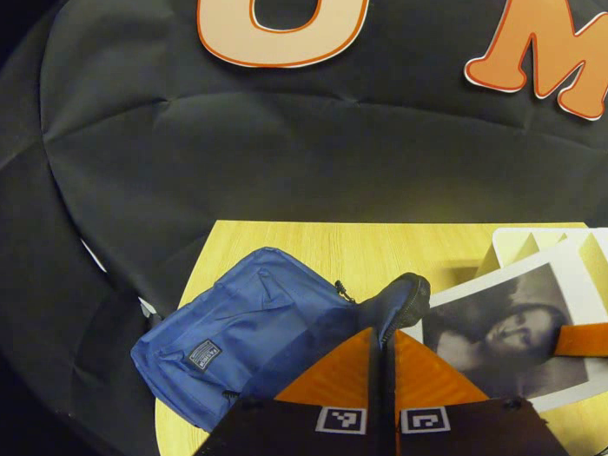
Give me the depth of the surface at (470,419).
Answer: 0.050 meters
Distance, the wooden bench @ (305,247) to the surface at (150,105)?
Answer: 0.462 meters
Camera-to-surface at (512,72) range?
Answer: 0.284 meters
What's the distance from my viewpoint to the blue schoolbag @ (244,325)?
Answer: 0.347 meters
